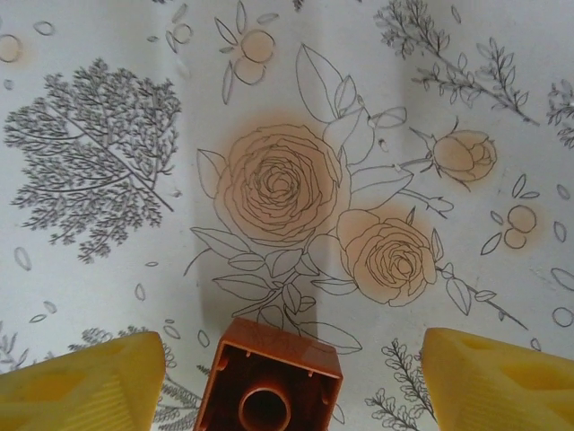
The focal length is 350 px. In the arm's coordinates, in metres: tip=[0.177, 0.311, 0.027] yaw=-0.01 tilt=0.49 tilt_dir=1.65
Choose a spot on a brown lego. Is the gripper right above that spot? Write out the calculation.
Brown lego: pixel (275, 381)
Spot straight below the gripper: (294, 348)
Offset right in the picture ~ -0.005 m
Offset up in the picture ~ -0.006 m
Picture right, in the arm's axes = (cos(yaw), sin(yaw)) = (cos(-0.01), sin(-0.01)) = (1.000, -0.010)
Picture up, in the arm's axes = (-sin(yaw), cos(yaw)) = (0.010, 1.000)
Move = offset right * picture right + offset up * picture up = -0.005 * (1.000, -0.010) + (-0.006) * (0.010, 1.000) = (-0.005, -0.006) m
New position = tip + move = (0.177, 0.311) + (-0.005, -0.006) = (0.172, 0.305) m
Length of the move = sqrt((-0.005)**2 + (-0.006)**2) = 0.008 m
Lined up (within 0.02 m)? 0.008 < 0.02, so yes
